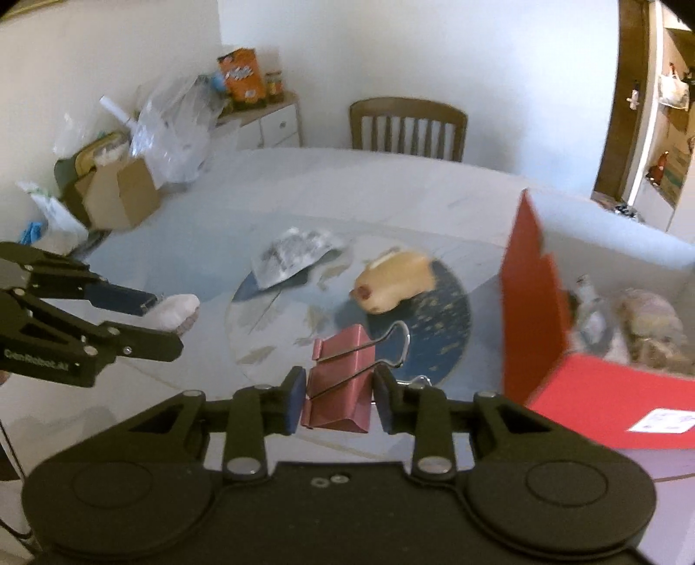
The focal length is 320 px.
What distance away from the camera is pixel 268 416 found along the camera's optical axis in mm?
94

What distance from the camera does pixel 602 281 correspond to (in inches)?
11.61

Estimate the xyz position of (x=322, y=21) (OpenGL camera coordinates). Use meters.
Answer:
(-0.066, 1.084, -0.926)

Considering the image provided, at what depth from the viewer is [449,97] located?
1014 mm

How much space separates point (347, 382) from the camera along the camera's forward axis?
0.13 meters

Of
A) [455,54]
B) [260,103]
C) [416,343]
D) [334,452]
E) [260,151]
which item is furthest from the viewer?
[260,103]

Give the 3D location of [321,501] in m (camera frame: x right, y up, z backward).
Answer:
(-0.003, -0.035, -0.048)

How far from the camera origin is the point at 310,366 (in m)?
0.27

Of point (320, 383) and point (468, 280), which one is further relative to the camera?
point (468, 280)

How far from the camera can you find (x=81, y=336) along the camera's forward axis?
0.384ft

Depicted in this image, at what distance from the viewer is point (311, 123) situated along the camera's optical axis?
1264mm

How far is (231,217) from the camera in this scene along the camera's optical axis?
18.72 inches

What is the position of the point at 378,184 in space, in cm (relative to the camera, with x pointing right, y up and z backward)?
(6.7, 19.1, -52.4)

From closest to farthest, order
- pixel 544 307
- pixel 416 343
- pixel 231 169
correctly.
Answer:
pixel 544 307 < pixel 416 343 < pixel 231 169

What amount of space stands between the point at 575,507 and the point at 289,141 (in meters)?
1.40

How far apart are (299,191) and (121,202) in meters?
0.32

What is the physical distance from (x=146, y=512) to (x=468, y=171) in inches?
26.33

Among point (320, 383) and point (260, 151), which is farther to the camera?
point (260, 151)

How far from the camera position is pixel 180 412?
0.08 meters

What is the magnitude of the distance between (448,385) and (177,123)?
0.78m

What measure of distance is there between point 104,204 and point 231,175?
0.876 feet

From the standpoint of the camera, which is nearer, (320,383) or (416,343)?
(320,383)

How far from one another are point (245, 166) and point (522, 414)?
2.285 feet
